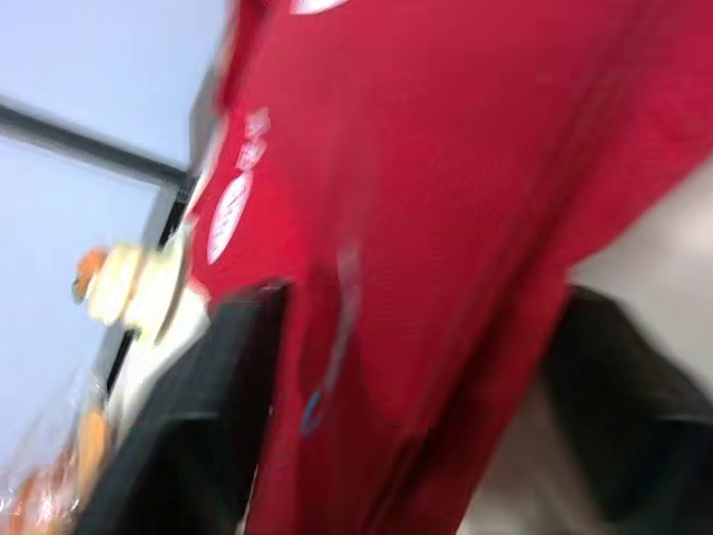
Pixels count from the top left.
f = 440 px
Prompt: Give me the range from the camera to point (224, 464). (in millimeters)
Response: 63 mm

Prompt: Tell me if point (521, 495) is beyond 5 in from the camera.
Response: No

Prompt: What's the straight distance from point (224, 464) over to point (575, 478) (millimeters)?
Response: 62 mm

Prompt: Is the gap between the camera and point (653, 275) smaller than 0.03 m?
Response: No

